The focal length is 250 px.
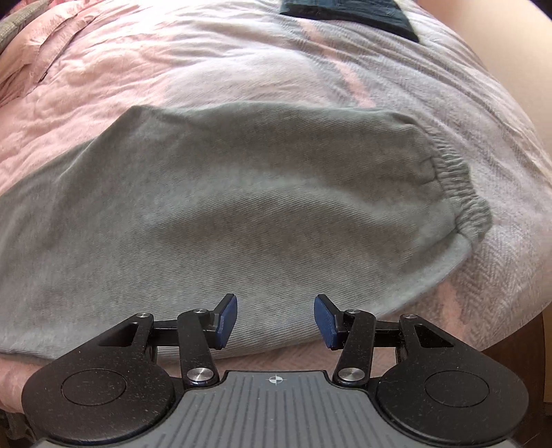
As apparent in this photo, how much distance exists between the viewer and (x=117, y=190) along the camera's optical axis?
231mm

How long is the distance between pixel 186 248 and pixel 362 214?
0.145 m

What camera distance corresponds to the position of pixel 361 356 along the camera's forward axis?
0.064 meters

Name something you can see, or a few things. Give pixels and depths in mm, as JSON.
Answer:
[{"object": "grey pants", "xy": [241, 206], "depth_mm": 209}, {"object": "bed", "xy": [172, 69], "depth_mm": 333}]

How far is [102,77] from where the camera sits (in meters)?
0.343

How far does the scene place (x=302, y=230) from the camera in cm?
19.7

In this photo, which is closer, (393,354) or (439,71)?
(393,354)

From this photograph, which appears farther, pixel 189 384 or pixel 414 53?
pixel 414 53

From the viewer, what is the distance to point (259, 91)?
0.909 feet

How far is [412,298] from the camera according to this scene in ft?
0.555

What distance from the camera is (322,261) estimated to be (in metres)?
0.189

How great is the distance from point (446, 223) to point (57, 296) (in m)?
0.375

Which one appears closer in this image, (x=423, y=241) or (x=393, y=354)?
(x=393, y=354)

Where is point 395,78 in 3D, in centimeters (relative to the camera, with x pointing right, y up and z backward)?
(19.7, 25.6, -32.4)

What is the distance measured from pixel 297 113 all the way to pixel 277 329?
181mm

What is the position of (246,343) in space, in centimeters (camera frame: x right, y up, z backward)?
(-1.9, -7.7, -17.4)

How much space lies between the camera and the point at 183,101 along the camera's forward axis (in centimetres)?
27.5

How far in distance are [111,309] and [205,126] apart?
190 millimetres
